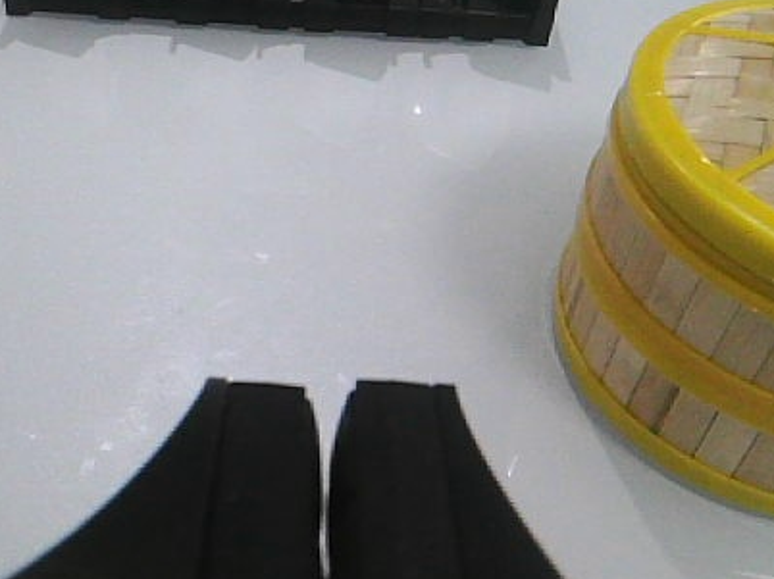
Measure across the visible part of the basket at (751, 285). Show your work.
Real size ~ 24.1 cm
Opposite edges: (748, 0), (748, 506)
Size in pixels = 506 - 0 = 506 px
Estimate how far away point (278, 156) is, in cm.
59.9
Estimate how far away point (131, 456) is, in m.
0.438
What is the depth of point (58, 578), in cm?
7.5
